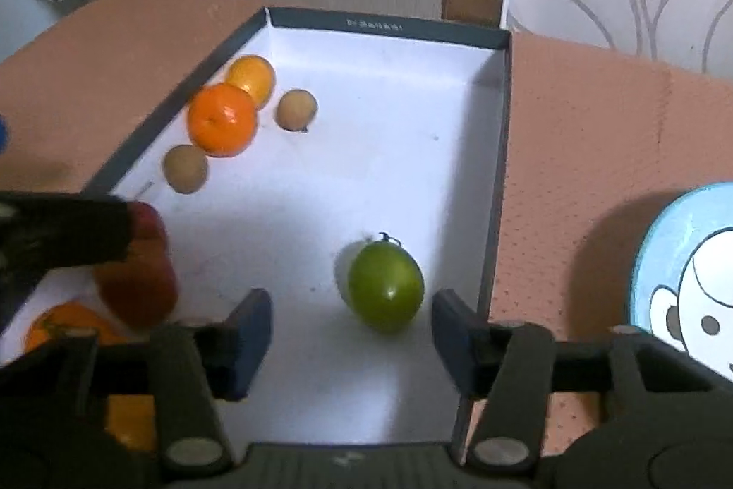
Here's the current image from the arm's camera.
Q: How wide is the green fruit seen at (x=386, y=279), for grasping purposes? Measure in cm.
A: 3.0
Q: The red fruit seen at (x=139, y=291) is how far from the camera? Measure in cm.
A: 18.7
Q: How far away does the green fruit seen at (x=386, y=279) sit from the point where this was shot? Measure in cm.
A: 19.3
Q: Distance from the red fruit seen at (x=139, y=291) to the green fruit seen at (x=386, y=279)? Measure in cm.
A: 9.5
